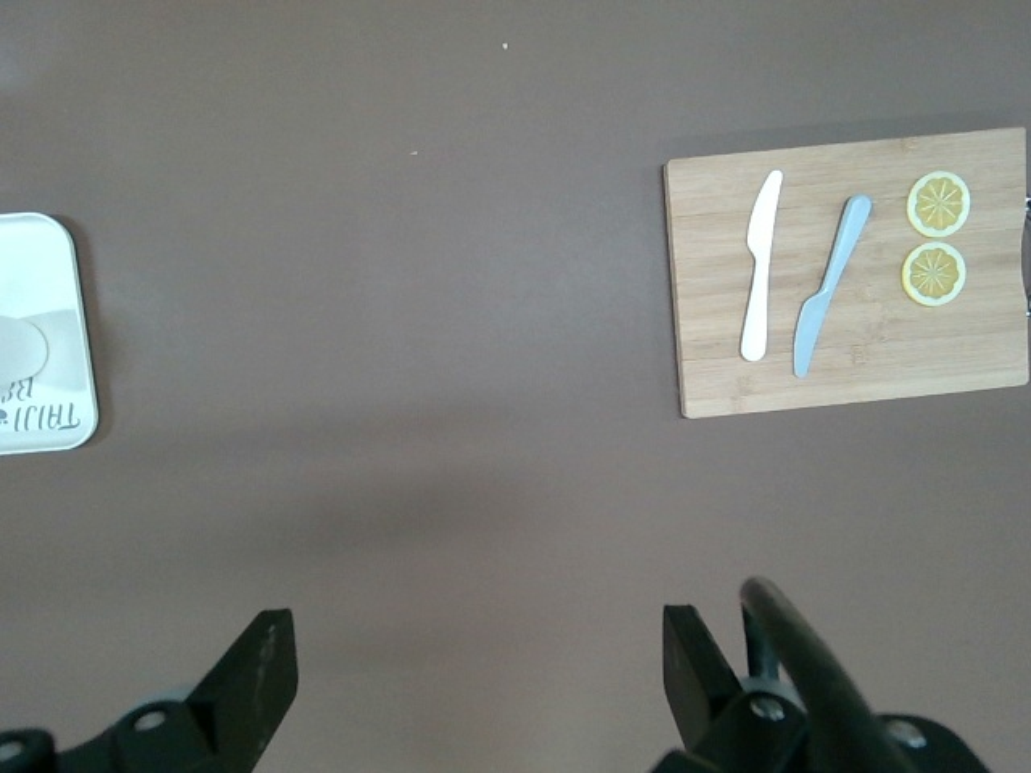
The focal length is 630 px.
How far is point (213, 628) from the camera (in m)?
0.614
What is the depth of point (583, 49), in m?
0.565
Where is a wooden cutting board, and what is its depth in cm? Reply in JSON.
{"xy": [886, 347], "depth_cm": 58.6}
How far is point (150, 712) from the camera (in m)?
0.105
